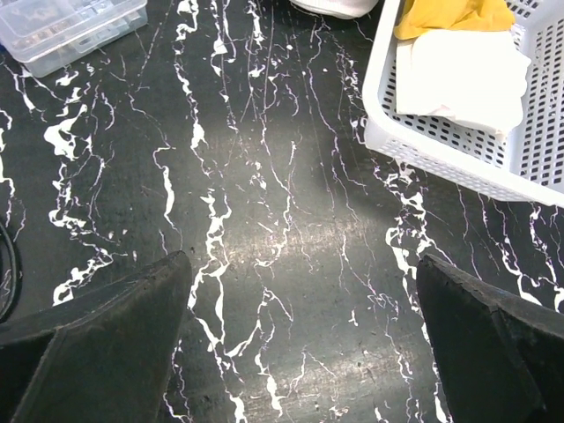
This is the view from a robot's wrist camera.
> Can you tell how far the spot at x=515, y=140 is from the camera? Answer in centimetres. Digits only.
45.7
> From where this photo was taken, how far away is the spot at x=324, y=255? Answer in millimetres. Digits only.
389
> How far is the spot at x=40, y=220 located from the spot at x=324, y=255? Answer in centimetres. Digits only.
26.4
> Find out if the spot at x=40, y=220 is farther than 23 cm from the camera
Yes.
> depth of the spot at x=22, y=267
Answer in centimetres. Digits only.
34.1
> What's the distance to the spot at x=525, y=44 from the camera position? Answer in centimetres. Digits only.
50.3
